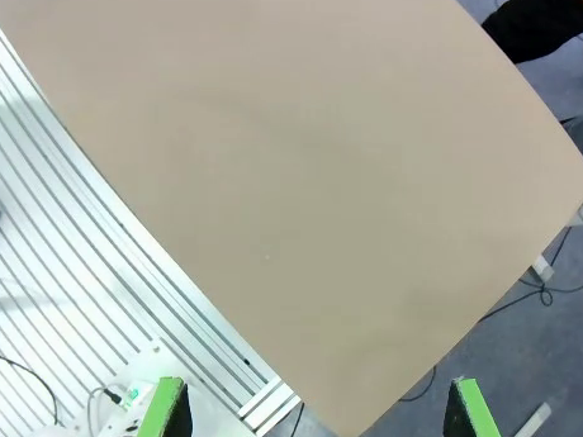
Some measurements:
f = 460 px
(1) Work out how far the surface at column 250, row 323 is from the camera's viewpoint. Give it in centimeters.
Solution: Approximately 59.3 centimeters
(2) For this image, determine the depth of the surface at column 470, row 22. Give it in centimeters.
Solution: Approximately 66.9 centimeters
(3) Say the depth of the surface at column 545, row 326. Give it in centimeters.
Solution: Approximately 154.0 centimeters
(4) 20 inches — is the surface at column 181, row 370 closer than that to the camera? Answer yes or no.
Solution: No
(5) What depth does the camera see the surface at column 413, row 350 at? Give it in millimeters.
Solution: Approximately 608 millimeters
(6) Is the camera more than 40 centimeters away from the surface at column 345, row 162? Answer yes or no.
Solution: Yes
